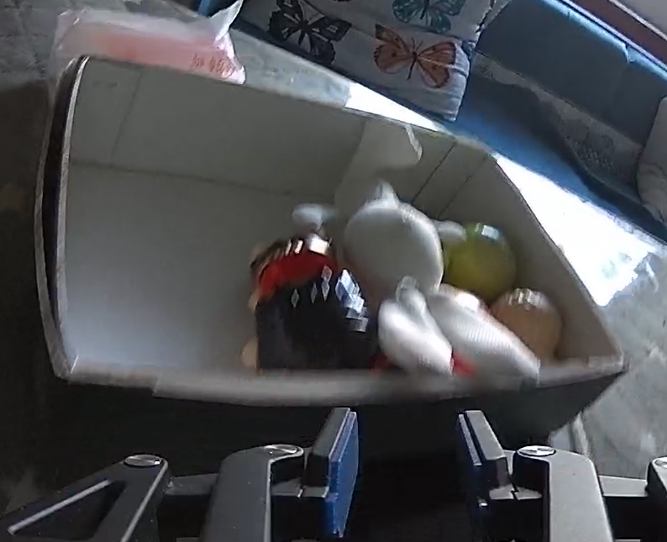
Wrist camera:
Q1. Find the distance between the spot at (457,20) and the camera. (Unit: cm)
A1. 148.9 cm.

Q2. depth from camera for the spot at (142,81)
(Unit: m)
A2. Estimated at 0.299 m.

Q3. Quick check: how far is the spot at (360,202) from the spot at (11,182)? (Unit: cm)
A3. Around 22.2 cm, point to point.

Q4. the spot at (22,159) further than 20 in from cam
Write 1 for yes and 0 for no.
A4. 0

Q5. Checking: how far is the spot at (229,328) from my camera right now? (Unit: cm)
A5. I'd say 29.5 cm.

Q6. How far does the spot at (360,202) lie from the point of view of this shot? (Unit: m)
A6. I'd estimate 0.407 m.

